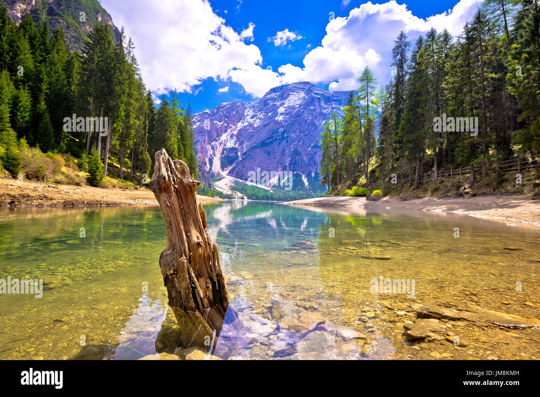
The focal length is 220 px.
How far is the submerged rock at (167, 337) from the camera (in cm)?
272.1
